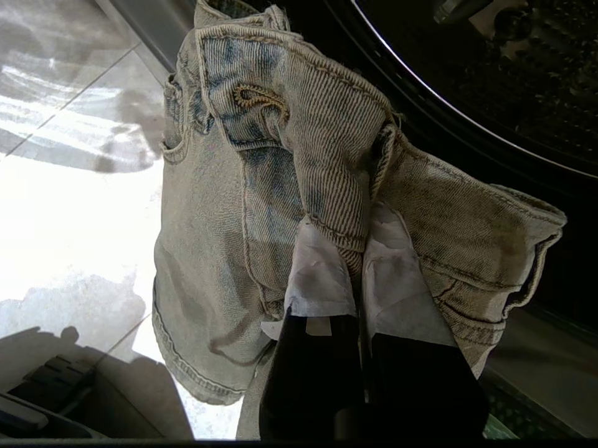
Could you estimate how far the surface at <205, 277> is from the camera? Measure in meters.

0.20 m

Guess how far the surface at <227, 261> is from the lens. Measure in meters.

0.18 m

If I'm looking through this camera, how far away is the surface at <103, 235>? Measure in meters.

0.65 m

